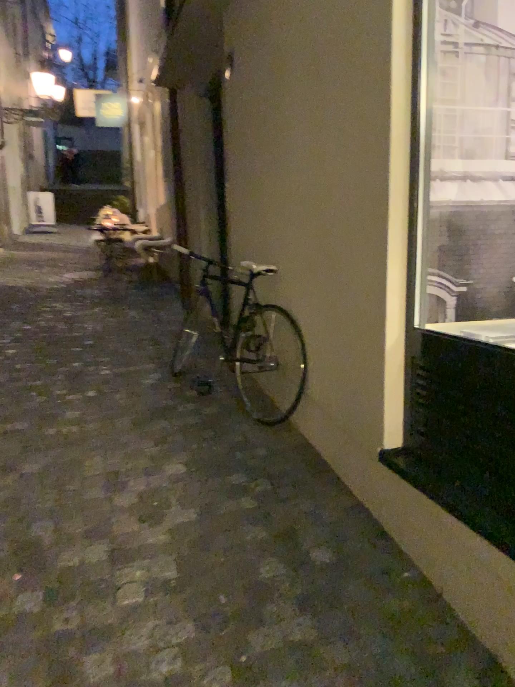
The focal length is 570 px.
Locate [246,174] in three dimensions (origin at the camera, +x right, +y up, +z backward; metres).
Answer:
(-0.06, 0.99, -3.50)

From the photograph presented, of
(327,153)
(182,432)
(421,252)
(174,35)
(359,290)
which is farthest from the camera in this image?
(174,35)

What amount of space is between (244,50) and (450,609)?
3.15m

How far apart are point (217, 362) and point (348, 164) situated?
206 cm

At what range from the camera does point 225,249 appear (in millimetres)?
4285

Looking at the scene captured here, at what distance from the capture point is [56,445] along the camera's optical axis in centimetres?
294

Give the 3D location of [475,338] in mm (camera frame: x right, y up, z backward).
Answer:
(682, -7, -1776)

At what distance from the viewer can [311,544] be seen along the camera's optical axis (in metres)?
2.09

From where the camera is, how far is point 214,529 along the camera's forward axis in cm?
221

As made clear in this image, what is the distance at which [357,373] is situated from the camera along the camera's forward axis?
222 centimetres

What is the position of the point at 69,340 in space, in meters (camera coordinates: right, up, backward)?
(-1.60, -0.04, -4.87)

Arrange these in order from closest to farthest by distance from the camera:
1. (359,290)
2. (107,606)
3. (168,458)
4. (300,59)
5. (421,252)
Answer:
1. (107,606)
2. (421,252)
3. (359,290)
4. (300,59)
5. (168,458)

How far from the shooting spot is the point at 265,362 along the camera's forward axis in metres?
3.18

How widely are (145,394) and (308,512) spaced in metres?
1.66

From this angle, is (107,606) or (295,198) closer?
(107,606)

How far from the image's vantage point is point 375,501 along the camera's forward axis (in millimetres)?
2168

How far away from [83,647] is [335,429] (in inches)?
50.8

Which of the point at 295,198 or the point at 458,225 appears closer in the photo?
the point at 458,225

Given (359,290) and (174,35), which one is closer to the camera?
(359,290)

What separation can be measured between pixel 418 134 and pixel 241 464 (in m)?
1.64

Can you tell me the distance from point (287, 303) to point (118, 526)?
1366mm

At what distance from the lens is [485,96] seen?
203 centimetres

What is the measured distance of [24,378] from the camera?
12.9 ft
